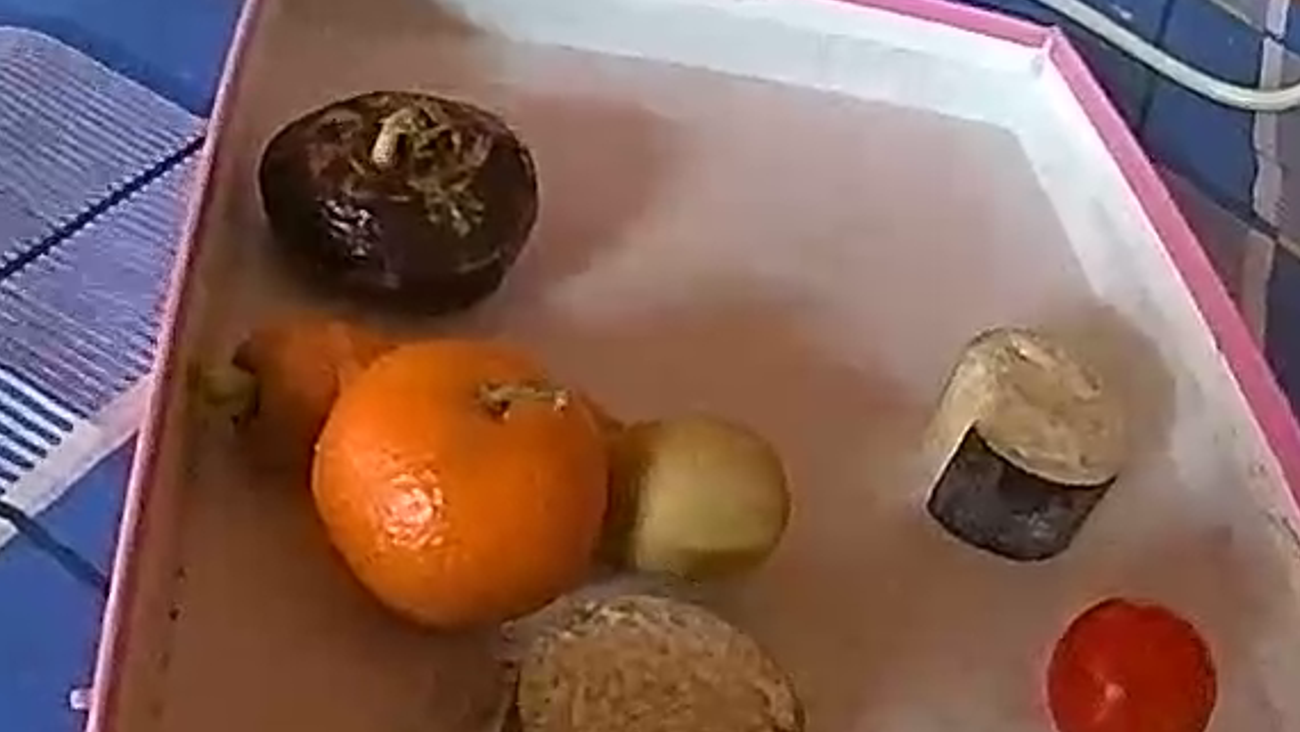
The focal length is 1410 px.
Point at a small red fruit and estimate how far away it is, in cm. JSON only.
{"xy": [1130, 678], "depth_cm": 18.4}
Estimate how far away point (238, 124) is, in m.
0.233
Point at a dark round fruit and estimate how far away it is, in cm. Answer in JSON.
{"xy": [395, 194], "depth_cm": 22.1}
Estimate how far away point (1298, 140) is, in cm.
37.0
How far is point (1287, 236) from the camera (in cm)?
32.6
